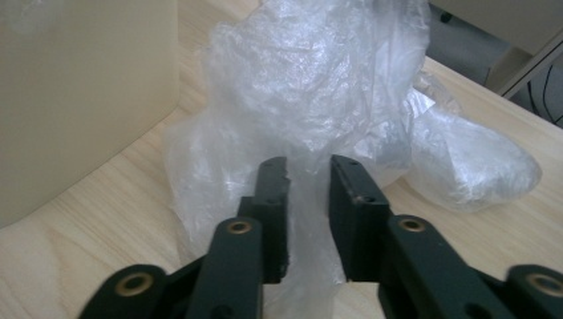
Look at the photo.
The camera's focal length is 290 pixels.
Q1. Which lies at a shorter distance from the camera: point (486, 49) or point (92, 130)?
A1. point (92, 130)

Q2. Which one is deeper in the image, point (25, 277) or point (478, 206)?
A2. point (478, 206)

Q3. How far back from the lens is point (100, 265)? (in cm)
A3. 13.4 centimeters

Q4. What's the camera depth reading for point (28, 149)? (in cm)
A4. 11.8 centimeters

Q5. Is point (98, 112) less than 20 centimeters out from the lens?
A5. yes

